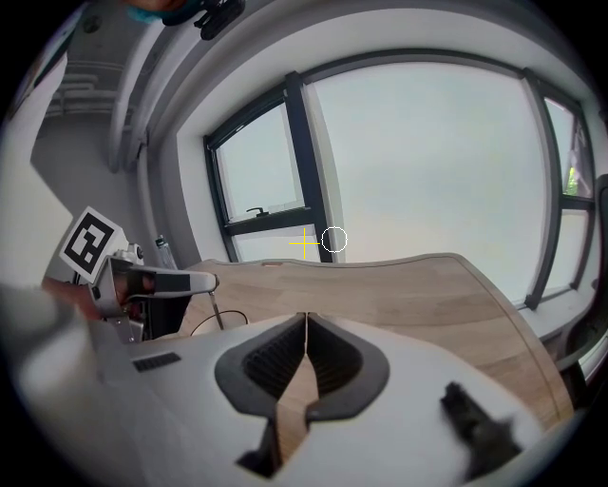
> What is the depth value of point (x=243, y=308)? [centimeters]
32.3 centimetres.
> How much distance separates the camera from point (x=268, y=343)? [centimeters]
6.7 centimetres.
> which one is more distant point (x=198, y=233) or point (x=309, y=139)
Point (x=198, y=233).
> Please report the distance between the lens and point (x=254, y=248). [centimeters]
117.5 centimetres.
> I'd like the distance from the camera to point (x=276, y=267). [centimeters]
55.0 centimetres.
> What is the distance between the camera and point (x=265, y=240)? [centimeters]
109.3 centimetres.
